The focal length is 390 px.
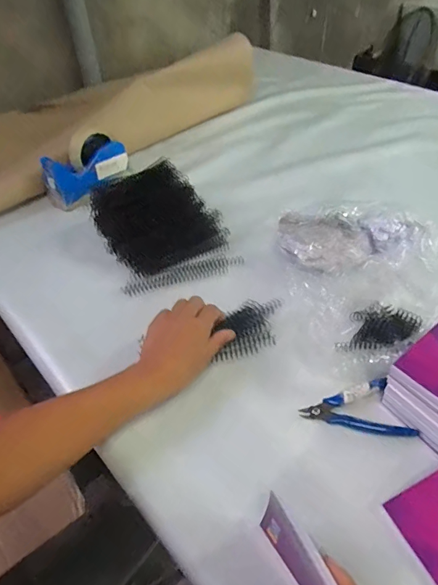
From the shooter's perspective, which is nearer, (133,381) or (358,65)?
(133,381)

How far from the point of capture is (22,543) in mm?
499

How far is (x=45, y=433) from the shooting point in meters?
0.34

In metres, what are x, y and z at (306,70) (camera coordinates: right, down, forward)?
(0.246, -0.620, 1.112)

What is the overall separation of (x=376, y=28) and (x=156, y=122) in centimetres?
185.0

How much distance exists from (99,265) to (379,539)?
52.2cm

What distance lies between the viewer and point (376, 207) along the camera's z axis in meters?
0.59

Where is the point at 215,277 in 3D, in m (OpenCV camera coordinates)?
(-0.005, -0.022, 0.594)

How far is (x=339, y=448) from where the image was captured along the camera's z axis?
16.02 inches

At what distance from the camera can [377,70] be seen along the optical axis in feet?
5.26

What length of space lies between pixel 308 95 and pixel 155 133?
1.496ft

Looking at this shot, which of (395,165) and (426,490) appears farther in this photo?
(395,165)

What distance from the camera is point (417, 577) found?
323 millimetres

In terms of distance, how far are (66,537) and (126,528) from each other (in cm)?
14.8

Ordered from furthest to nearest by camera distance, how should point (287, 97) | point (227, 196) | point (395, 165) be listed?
point (287, 97) → point (395, 165) → point (227, 196)

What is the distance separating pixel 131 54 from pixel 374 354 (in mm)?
1225

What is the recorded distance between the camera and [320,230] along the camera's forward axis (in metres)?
0.57

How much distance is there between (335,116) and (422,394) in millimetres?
803

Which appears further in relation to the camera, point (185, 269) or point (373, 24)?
point (373, 24)

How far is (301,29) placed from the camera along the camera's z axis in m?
1.70

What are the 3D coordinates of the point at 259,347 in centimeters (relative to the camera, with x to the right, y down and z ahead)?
(5.1, 6.9, 49.8)

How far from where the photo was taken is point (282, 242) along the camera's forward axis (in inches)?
22.85

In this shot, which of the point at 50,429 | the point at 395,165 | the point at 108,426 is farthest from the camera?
the point at 395,165
